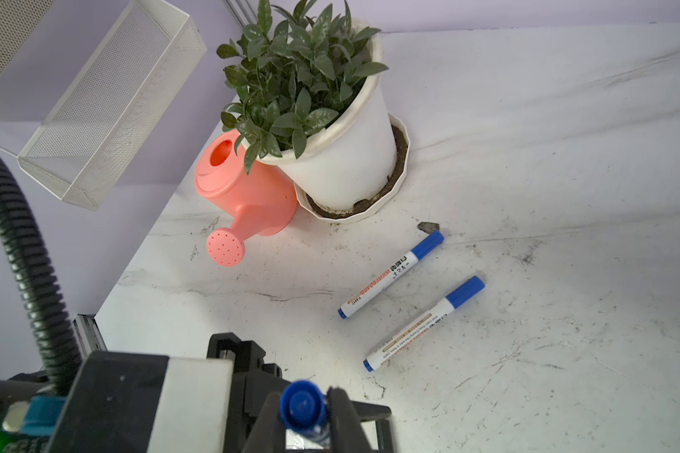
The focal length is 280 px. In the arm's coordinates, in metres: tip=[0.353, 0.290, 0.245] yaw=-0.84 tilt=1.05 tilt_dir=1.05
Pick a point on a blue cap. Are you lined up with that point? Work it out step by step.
Blue cap: at (302, 408)
Where the gripper would land if lowered vertically: (419, 412)
Gap right in the picture ≈ 0.009 m, after correcting for the viewing angle (in raw pixels, the point is left of the landing spot)
Gap up in the picture ≈ -0.001 m
Picture right, in the arm's axes = (cos(yaw), sin(yaw)) = (cos(-0.84), sin(-0.84)) = (0.667, -0.745)
Picture up, in the arm's axes = (-sin(yaw), cos(yaw)) = (0.745, 0.667)
Move = gap right * picture right + gap up * picture up = 0.009 * (0.667, -0.745) + (-0.001) * (0.745, 0.667) = (0.005, -0.007) m
Goal = tip + move = (0.353, 0.290) + (0.005, -0.007) = (0.358, 0.283) m
Length of the move = sqrt(0.005^2 + (-0.007)^2) = 0.009 m
Lined up (within 0.02 m)? 0.009 < 0.02, so yes
